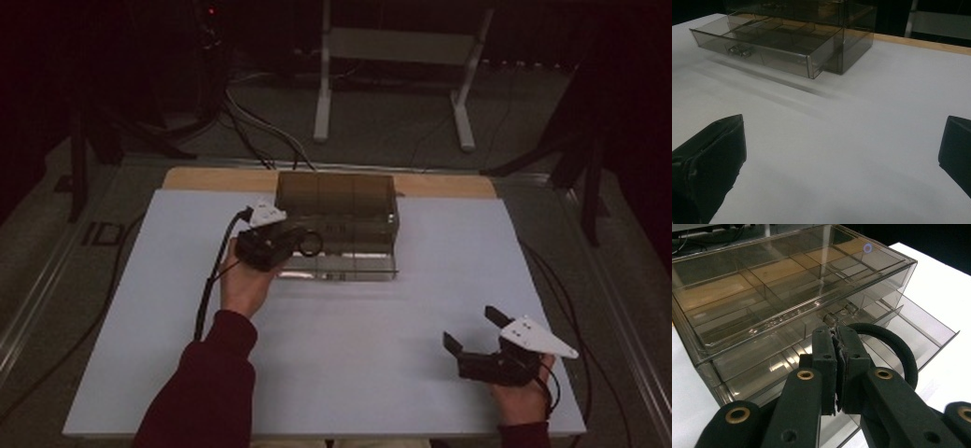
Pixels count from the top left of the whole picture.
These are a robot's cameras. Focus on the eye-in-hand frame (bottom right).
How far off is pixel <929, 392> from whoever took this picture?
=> 23.8 cm
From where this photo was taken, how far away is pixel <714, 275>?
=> 20.2 cm
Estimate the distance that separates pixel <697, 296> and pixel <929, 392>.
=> 27.1 cm
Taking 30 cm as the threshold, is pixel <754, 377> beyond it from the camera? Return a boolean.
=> false
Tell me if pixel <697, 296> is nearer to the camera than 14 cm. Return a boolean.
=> false
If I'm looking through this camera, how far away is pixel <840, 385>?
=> 8.4 cm
